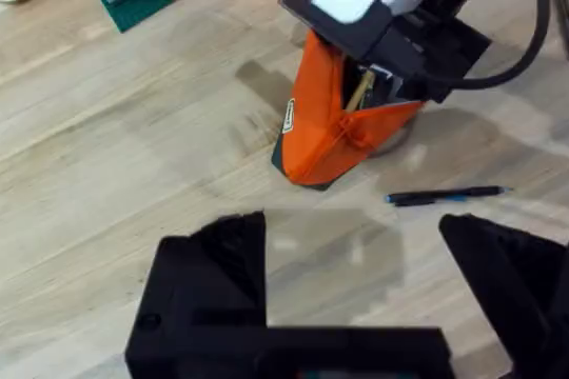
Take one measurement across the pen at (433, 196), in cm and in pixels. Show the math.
True span: about 13.7 cm
Opposite edges: (387, 200), (504, 191)
Span in pixels = sqrt((504 - 387)^2 + (200 - 191)^2) = 117 px
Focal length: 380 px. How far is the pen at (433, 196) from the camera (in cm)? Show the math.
Distance = focal length * true span / span in pixels = 380 * 13.7 / 117 = 44.5 cm
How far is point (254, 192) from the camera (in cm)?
46.4
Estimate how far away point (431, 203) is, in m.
0.451
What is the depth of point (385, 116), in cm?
38.7
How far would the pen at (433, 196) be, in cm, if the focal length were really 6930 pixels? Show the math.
Distance = focal length * true span / span in pixels = 6930 * 13.7 / 117 = 811.5 cm
